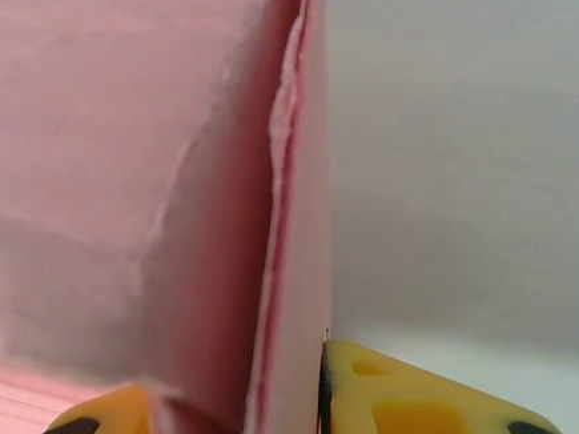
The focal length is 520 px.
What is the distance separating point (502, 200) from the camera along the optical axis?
0.457ft

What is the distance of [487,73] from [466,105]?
11mm

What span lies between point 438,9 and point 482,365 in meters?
0.099

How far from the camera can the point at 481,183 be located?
14.1cm

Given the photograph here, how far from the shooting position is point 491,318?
0.453ft

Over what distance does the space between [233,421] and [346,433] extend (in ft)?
0.046

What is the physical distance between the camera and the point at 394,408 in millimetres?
72

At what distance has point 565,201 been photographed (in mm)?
136

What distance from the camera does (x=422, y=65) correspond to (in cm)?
14.7

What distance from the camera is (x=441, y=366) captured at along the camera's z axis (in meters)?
0.140

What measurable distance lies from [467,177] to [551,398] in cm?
5.9

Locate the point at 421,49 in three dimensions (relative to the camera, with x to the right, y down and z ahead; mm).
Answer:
(38, -48, 148)

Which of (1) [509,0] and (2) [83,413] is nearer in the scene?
(2) [83,413]

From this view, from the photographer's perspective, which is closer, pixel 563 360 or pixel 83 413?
pixel 83 413

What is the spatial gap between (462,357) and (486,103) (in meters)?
0.069

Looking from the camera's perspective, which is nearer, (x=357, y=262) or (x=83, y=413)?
(x=83, y=413)

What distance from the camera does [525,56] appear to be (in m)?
0.140

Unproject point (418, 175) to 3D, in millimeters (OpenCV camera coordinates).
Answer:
(36, -12, 145)

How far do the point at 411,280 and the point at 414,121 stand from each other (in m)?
0.044

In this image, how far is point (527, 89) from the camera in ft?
0.459

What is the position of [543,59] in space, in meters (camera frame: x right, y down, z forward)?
(0.070, -0.043, 0.139)
